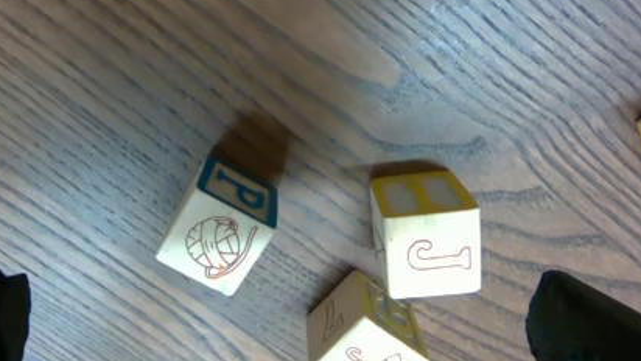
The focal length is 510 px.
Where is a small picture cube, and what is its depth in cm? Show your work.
Location: (217, 238)
Opposite edges: (196, 279), (247, 176)
Size in pixels = sqrt((247 - 196)^2 + (279 - 176)^2) = 115 px
True size ≈ 3.9 cm
Depth = focal length * true size / size in pixels = 510 * 3.9 / 115 = 17.3 cm
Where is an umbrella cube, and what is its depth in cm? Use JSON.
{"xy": [369, 355], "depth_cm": 17.4}
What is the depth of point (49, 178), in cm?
19.4
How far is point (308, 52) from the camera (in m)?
0.174
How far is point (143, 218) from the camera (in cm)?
19.7
